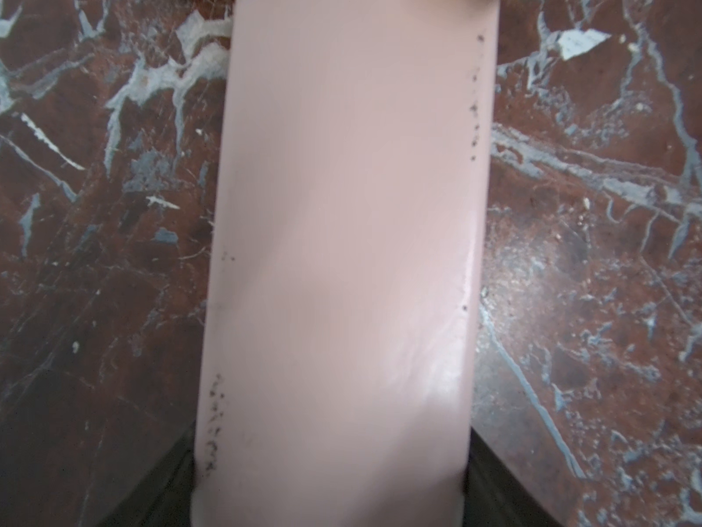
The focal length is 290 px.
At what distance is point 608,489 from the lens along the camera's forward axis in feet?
0.338

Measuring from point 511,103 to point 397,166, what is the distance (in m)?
0.059

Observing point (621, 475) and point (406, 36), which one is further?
point (621, 475)

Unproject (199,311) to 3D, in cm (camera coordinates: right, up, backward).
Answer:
(-5.4, -1.6, -10.1)

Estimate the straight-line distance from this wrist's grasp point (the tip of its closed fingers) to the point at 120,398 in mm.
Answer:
75

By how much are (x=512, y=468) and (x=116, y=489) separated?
0.136 m

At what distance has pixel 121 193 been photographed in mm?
102

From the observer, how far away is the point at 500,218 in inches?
4.15

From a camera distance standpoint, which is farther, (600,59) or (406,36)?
(600,59)

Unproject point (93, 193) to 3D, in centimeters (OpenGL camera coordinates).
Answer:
(-9.5, 2.4, -10.2)

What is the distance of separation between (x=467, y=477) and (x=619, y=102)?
12.4 cm

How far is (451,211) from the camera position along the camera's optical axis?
8.0 centimetres

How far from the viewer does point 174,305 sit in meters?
0.101

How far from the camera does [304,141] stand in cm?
7.8

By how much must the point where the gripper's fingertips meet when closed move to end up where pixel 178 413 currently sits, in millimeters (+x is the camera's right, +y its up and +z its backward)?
(-54, 1, -5)

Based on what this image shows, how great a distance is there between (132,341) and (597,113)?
0.587 feet

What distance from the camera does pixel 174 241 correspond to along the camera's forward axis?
102 mm

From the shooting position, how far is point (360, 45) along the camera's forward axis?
0.265 feet

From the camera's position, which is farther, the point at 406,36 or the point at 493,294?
the point at 493,294

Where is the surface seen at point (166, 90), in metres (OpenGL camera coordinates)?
(-0.068, 0.060, -0.104)

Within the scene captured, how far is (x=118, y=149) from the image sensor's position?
0.103 metres

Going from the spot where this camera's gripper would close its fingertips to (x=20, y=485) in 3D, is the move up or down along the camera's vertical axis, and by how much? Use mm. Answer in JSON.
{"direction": "down", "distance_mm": 24}

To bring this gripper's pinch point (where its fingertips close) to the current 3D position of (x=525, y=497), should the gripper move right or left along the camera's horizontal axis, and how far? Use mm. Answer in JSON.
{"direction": "right", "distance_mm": 48}

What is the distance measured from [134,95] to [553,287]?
0.532ft
